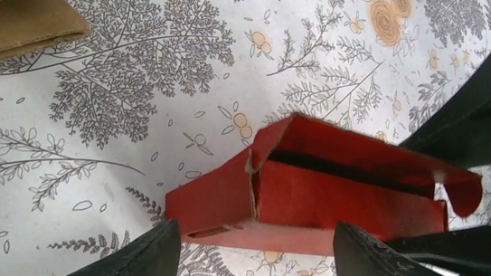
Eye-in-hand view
Could you estimate how far the paper box at pixel 316,176 is from the camera?

roughly 6.2 in

Estimate how far the paper box at pixel 316,176 sits to the left or right of the gripper tips.

0.9 in right

